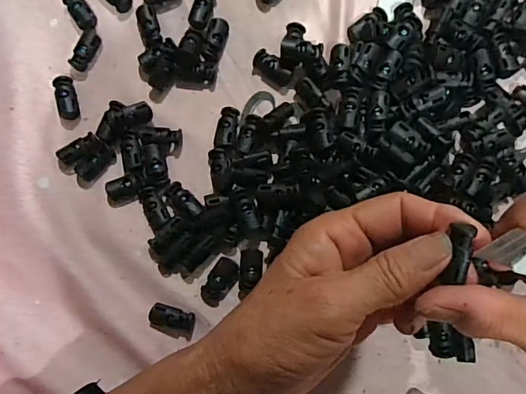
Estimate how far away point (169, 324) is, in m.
0.274
